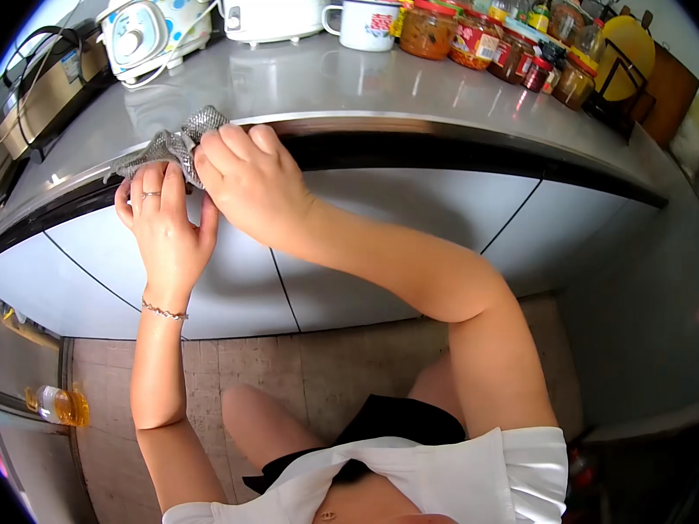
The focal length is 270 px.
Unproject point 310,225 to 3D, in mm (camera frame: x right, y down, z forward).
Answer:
(-30, -29, 209)

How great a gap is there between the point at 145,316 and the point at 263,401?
0.428m

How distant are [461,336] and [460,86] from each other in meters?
0.438

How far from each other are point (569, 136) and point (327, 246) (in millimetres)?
773

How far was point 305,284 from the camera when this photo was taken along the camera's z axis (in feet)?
2.441

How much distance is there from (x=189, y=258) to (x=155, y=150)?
0.105m

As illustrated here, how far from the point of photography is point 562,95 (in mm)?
390

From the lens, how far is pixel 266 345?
867 millimetres

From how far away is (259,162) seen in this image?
180mm

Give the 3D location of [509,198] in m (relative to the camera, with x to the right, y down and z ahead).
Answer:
(0.271, -0.110, 0.390)

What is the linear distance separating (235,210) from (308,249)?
0.068m

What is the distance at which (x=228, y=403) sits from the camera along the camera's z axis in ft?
1.668

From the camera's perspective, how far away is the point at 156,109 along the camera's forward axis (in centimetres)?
33.2

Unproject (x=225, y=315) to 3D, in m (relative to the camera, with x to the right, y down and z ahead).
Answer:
(-0.344, 0.147, 0.682)

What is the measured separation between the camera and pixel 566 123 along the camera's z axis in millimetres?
466

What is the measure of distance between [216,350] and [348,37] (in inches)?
38.14

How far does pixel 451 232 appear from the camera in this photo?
38.8 centimetres

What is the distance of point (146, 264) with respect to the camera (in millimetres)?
193
